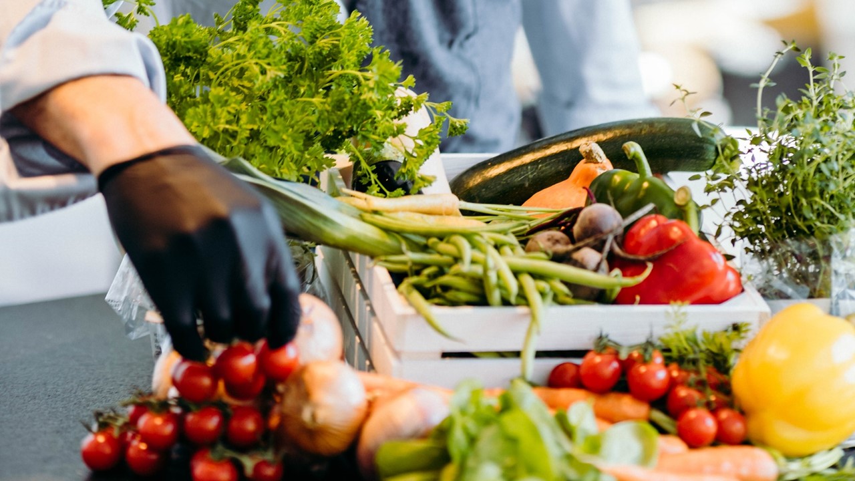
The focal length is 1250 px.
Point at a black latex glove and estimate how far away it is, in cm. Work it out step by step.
Location: (203, 248)
Opposite edges: (131, 161), (281, 344)
Size in pixels = √((281 − 131)² + (344 − 161)²) = 237 px
Actual size ≈ 15.9 cm
Distance from the camera = focal length × actual size / size in pixels = 1250 × 15.9 / 237 = 83.9 cm
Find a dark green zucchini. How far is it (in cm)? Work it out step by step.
Location: (564, 155)
Opposite edges: (451, 184), (720, 133)
Size in pixels = √((720 − 451)² + (184 − 133)²) = 274 px
Actual size ≈ 29.9 cm
Distance from the camera = focal length × actual size / size in pixels = 1250 × 29.9 / 274 = 136.4 cm
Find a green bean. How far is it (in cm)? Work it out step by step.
Location: (573, 272)
Opposite edges: (504, 260), (643, 279)
Size in pixels = √((643 − 504)² + (279 − 260)²) = 140 px
Actual size ≈ 10.6 cm
Distance from the camera = focal length × actual size / size in pixels = 1250 × 10.6 / 140 = 94.6 cm
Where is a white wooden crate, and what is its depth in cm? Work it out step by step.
Location: (488, 328)
Opposite edges: (338, 314), (755, 328)
Size in pixels = √((755 − 338)² + (328 − 314)²) = 417 px
Actual size ≈ 31.5 cm
Distance from the camera = focal length × actual size / size in pixels = 1250 × 31.5 / 417 = 94.4 cm
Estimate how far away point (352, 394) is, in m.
0.83
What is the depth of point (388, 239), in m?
1.00
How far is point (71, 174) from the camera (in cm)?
96.8
